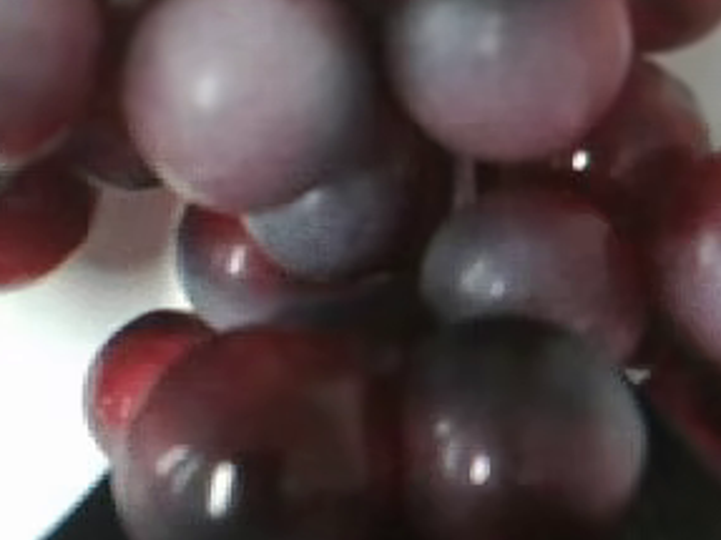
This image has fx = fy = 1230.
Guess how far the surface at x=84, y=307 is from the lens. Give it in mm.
It's roughly 156 mm from the lens.

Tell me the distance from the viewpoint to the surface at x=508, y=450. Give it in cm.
Somewhere near 7.9 cm.

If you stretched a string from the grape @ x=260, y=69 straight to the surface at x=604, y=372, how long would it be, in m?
0.031 m or so.

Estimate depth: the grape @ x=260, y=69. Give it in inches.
3.3 in, roughly.

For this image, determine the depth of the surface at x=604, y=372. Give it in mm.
Close to 84 mm.

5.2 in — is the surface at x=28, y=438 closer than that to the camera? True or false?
False

